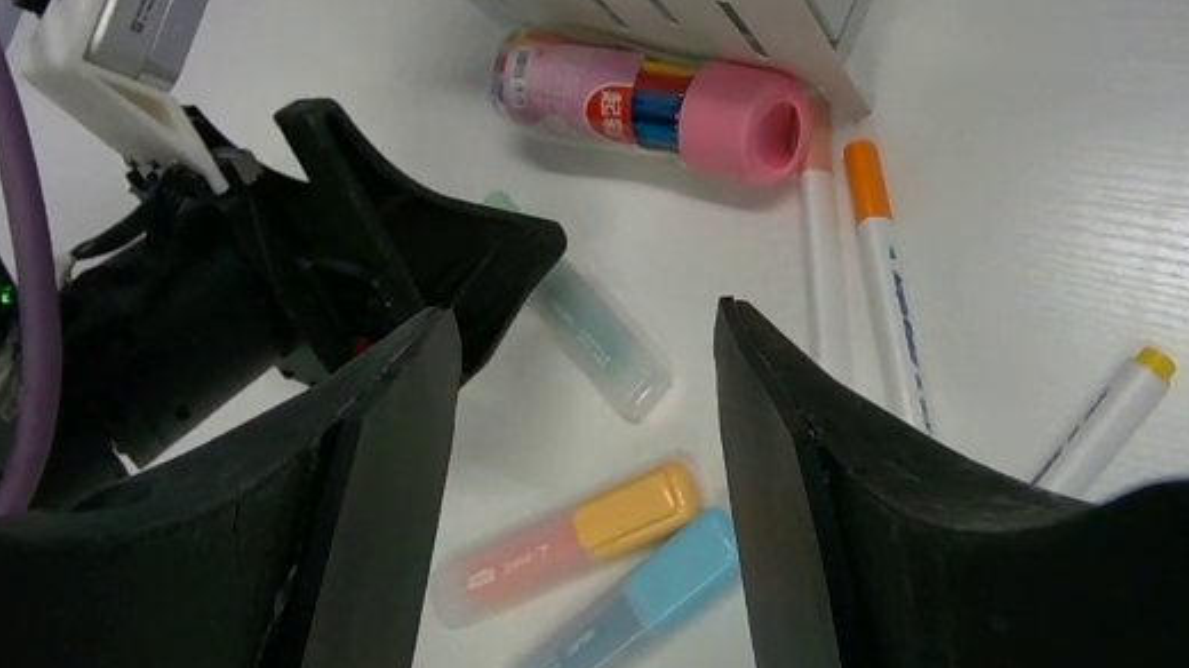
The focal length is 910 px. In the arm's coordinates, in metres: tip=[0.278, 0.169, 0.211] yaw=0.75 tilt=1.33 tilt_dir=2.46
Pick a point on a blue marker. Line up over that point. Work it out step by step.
Blue marker: at (691, 570)
Where the gripper would land: (880, 460)
Gap right in the image ≈ -0.064 m
Gap up in the image ≈ -0.033 m
Image right, in the arm's axes = (cos(yaw), sin(yaw)) = (cos(0.75), sin(0.75)) = (0.732, 0.682)
Image up, in the arm's axes = (-sin(yaw), cos(yaw)) = (-0.682, 0.732)
Move = gap right × image right + gap up × image up = -0.064 × (0.732, 0.682) + (-0.033) × (-0.682, 0.732) = (-0.024, -0.068) m
Target = tip + move = (0.278, 0.169) + (-0.024, -0.068) = (0.254, 0.101) m
Distance to move = √((-0.024)² + (-0.068)²) = 0.072 m
Lined up to begin with (within 0.02 m)? 0.072 ≥ 0.02, so no
